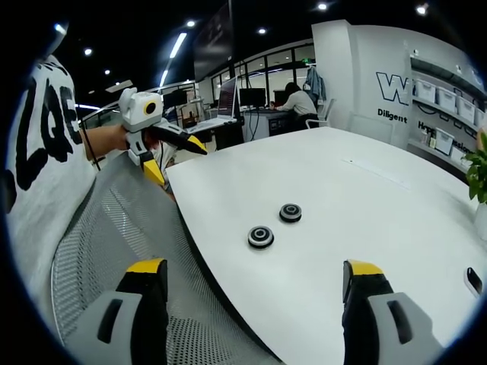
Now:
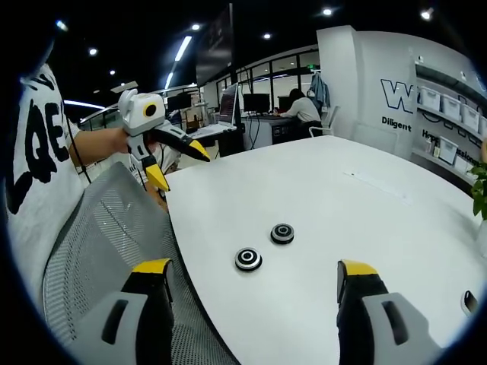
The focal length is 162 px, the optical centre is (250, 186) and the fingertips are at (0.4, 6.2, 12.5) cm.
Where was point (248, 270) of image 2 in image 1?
[261, 247]
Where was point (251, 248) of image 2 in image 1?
[263, 226]
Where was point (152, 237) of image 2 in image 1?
[159, 226]
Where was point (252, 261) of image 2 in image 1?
[264, 238]
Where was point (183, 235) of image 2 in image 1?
[192, 220]
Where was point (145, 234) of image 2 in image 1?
[152, 223]
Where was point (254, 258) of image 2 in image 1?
[266, 235]
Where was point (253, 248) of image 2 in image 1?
[265, 226]
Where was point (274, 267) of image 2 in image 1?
[284, 245]
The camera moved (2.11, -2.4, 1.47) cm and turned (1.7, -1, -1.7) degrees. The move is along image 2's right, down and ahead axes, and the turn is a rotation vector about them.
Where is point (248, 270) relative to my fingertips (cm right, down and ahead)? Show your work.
Same point in image 1: (261, 247)
Lens distortion: too large to triangulate
Depth ≈ 22.8 cm
Right of the camera ≈ -0.3 cm
Down from the camera ≈ 13.1 cm
Offset = (right, down, depth) - fingertips = (-0.3, 13.1, 22.8) - (0.4, 6.2, 12.5) = (-0.7, 6.9, 10.3) cm
Would closing now pinch that exact spot? no
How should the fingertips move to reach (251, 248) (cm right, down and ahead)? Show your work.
Same point in image 1: (263, 226)
Lens distortion: too large to triangulate
Depth ≈ 25.6 cm
Right of the camera ≈ 0.2 cm
Down from the camera ≈ 10.2 cm
Offset = (right, down, depth) - fingertips = (0.2, 10.2, 25.6) - (0.4, 6.2, 12.5) = (-0.2, 4.0, 13.1) cm
Would closing now pinch that exact spot? no
